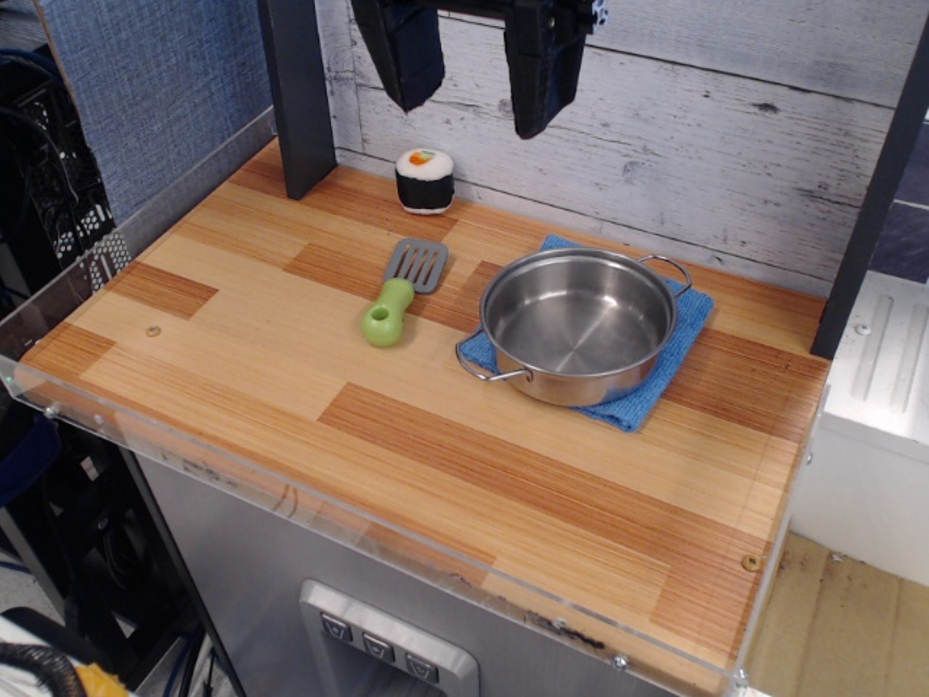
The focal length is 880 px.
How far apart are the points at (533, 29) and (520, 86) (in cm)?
2.3
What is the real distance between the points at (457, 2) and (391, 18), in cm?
2.9
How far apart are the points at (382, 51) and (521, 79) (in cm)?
6.0
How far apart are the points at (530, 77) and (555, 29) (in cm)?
1.7
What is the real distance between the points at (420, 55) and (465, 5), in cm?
4.2
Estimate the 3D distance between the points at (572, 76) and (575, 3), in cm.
3.9
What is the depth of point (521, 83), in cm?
29.1
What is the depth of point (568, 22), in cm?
27.5
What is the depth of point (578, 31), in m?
0.275
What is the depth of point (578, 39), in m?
0.295
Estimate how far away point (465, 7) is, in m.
0.295
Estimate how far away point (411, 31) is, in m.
0.323
